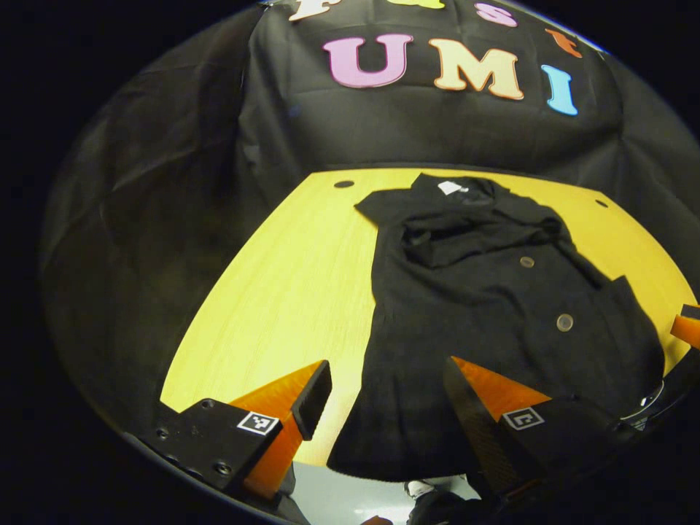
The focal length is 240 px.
**Question:** Along the viewing direction, how far away is the surface at (353, 267) (mm)?
**Answer:** 301 mm

**Question:** Tell me if the surface at (350, 208) is nearer to the camera than 300 mm.
**Answer:** No

**Question:** please estimate depth for the surface at (525, 250)
[mm]
**Answer:** 253 mm

